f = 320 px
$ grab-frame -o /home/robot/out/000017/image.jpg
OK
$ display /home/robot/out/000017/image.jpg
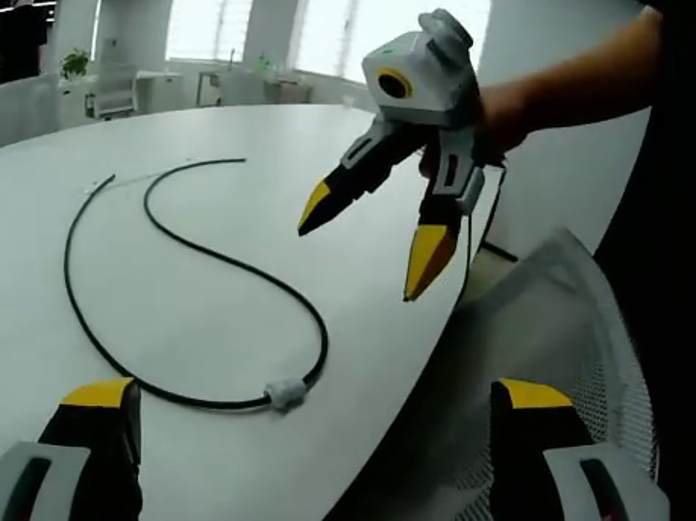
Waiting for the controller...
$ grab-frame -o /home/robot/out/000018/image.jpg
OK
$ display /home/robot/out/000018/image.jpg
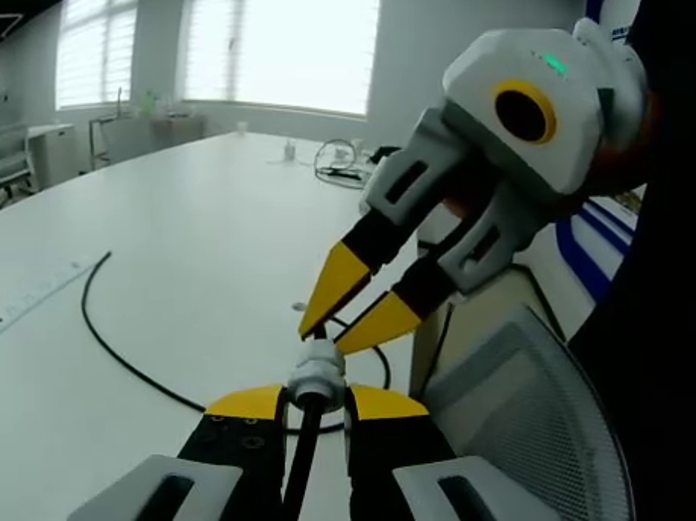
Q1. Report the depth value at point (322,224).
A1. Roughly 30.8 inches from the viewpoint.

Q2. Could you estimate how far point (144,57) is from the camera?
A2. Estimated at 86.3 inches.

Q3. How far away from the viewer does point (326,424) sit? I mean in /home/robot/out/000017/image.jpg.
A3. Close to 9.3 inches.

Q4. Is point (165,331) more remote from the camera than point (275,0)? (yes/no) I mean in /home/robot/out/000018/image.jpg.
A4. No

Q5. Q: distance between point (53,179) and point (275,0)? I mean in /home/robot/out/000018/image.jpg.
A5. 110.5 inches

